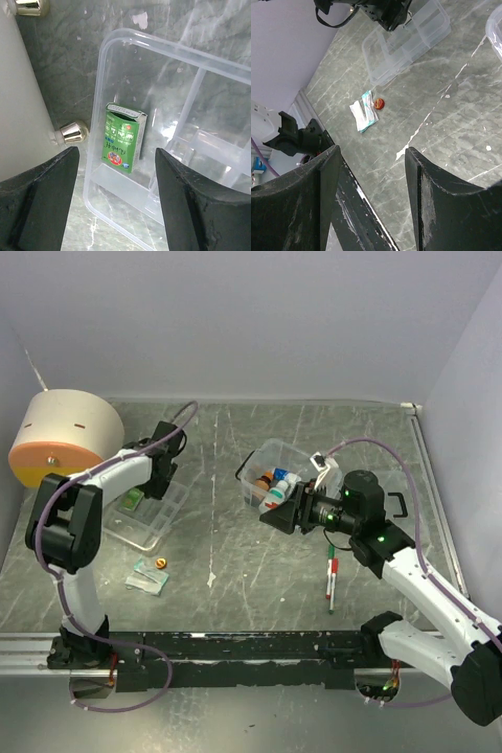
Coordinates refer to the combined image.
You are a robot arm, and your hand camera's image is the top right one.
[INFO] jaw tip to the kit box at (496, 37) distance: 16.4 centimetres.
